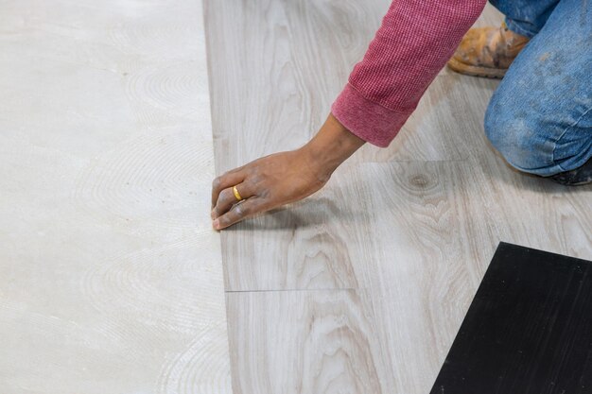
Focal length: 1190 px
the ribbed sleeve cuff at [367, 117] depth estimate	1.65 meters.
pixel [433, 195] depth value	1.86 meters.
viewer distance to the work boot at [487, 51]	2.08 meters.
